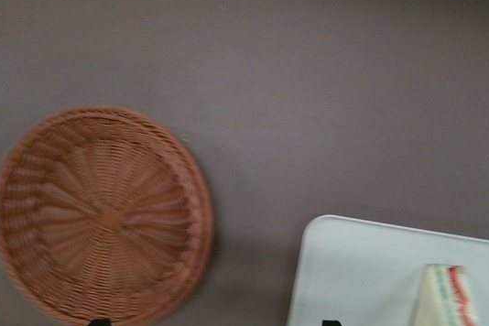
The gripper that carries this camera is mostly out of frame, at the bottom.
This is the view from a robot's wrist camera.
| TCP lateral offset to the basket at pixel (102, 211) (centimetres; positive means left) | +19 |
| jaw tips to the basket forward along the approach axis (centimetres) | 34 |
